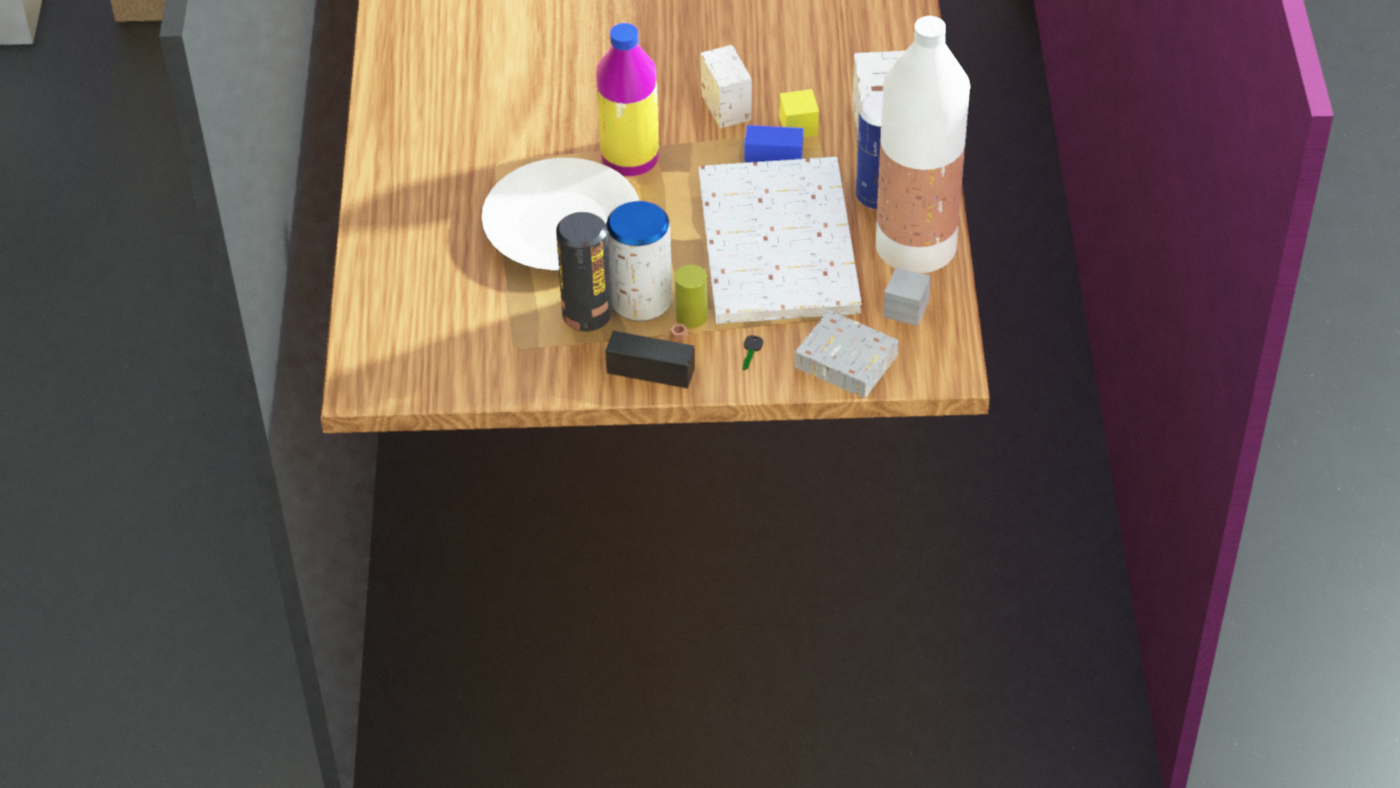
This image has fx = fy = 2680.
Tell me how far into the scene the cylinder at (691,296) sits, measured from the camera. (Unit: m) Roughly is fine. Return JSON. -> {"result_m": 2.8}
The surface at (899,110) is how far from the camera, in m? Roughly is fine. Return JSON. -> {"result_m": 2.7}
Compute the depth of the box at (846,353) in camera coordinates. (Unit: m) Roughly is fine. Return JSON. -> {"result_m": 2.8}
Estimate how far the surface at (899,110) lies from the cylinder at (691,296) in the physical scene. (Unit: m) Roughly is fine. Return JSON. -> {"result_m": 0.3}
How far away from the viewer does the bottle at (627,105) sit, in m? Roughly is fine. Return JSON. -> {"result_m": 2.9}
